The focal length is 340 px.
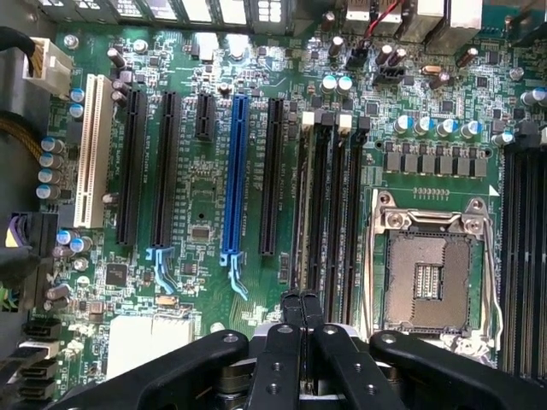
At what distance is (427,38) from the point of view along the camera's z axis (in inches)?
7.81

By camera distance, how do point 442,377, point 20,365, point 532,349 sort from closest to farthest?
1. point 442,377
2. point 20,365
3. point 532,349

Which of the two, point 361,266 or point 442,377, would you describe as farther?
point 361,266

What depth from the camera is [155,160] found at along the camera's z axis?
0.654ft

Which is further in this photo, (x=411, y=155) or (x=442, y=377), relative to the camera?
(x=411, y=155)

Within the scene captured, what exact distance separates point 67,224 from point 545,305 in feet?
0.923

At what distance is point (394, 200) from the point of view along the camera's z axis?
7.85 inches

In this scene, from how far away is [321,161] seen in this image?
0.197m

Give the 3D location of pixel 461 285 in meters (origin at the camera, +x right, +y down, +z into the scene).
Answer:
(0.111, 0.045, 0.196)

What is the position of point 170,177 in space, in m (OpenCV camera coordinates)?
(-0.059, -0.018, 0.194)

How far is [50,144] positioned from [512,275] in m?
0.278

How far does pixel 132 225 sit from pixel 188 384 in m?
0.125

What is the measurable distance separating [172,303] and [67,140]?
113mm

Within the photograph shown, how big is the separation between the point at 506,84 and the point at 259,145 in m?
0.156

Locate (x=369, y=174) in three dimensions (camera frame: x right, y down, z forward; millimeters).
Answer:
(57, -20, 200)

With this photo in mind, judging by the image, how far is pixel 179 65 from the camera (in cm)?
20.2

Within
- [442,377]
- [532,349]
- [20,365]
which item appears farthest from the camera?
[532,349]

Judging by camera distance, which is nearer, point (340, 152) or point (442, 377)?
point (442, 377)

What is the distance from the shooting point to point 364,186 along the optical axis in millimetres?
200

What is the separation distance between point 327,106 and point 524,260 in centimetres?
14.6

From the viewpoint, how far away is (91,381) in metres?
0.194

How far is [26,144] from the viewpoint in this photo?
0.189 meters

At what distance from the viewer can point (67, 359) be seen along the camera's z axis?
0.194 m
